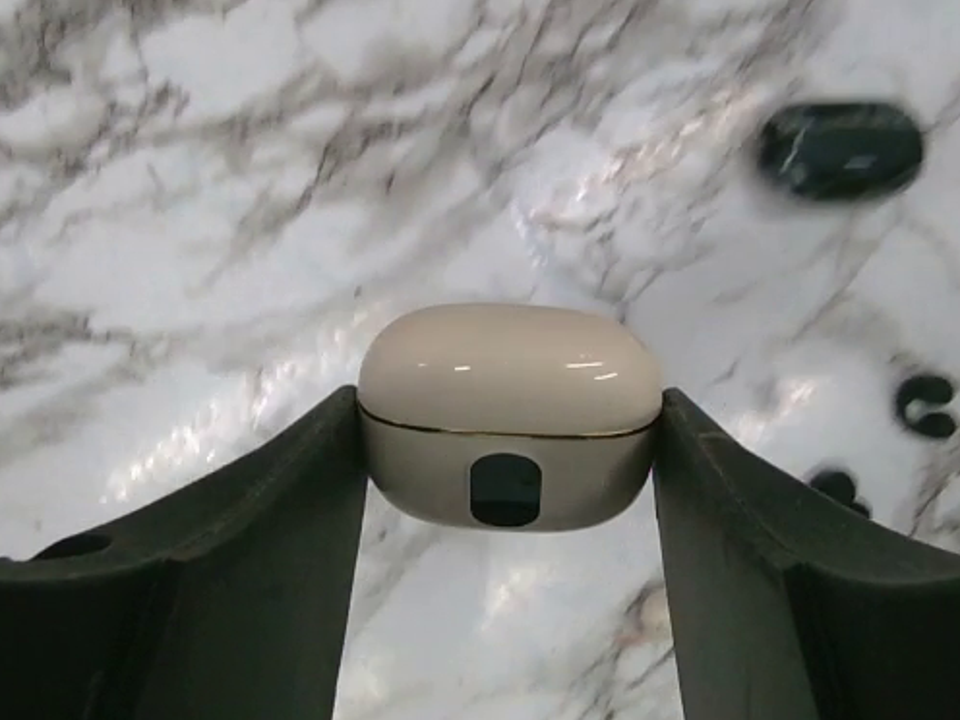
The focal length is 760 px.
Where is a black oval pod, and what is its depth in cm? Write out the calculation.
Location: (825, 151)
Edges: (759, 151), (922, 151)
Size in the image = 922 - 759 = 163 px
Actual size ≈ 6.2 cm
Depth = focal length × actual size / size in the image = 760 × 6.2 / 163 = 28.9 cm
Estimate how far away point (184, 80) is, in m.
0.279
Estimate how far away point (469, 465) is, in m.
0.127
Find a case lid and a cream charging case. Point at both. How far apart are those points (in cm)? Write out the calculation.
Case lid: pixel (533, 370), depth ≈ 12.4 cm
Cream charging case: pixel (508, 413), depth ≈ 12.3 cm
Difference across the image ≈ 0.8 cm
Depth difference = 12.4 - 12.3 = 0.1 cm
Total distance = √(difference across the image² + depth difference²) = √(0.8² + 0.1²) = 0.8 cm
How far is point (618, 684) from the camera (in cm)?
28.5
